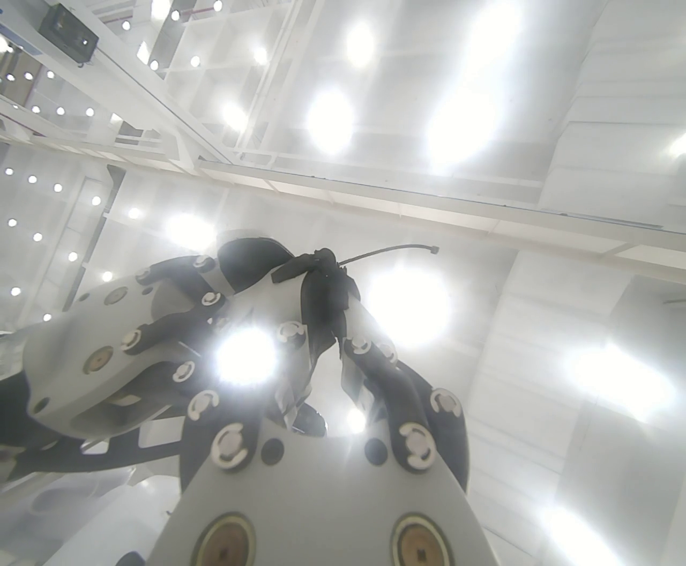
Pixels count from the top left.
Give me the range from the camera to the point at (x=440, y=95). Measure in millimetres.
approx. 6378 millimetres
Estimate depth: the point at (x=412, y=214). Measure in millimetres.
approx. 5892 millimetres
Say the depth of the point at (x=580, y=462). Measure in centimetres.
approx. 460.1 centimetres
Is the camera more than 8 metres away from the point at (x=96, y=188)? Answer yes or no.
yes
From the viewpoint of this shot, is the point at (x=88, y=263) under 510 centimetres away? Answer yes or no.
no
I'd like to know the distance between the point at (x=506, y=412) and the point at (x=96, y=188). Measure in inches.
approx. 642.5 inches
